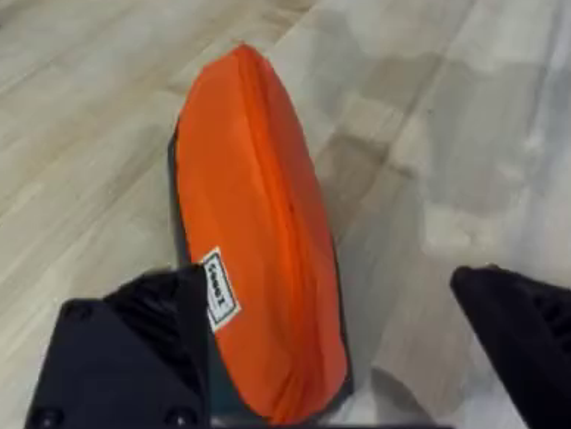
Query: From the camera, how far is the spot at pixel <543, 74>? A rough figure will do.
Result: Approx. 0.54 m.
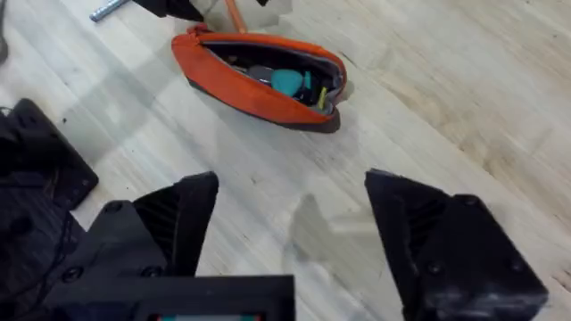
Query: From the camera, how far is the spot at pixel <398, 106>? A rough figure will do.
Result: Approx. 0.42 m.
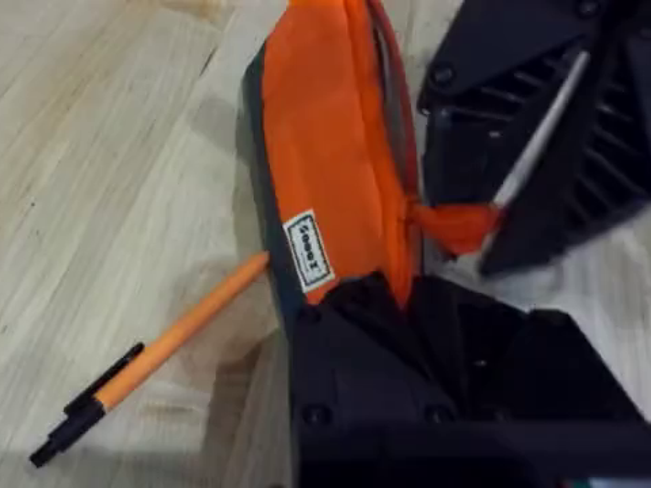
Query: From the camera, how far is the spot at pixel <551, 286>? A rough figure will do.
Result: Approx. 0.34 m.
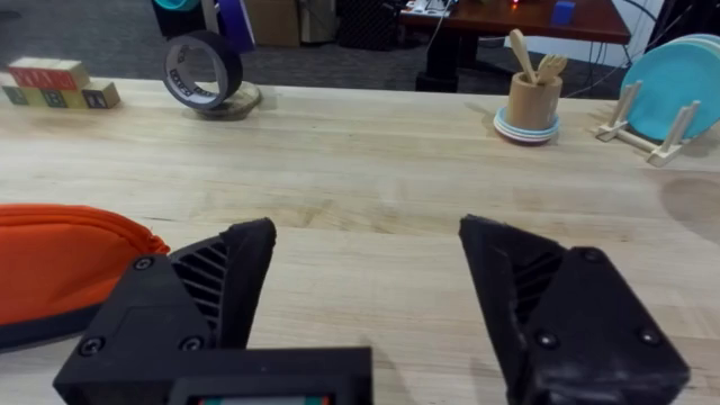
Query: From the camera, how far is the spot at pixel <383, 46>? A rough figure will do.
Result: Approx. 3.14 m.
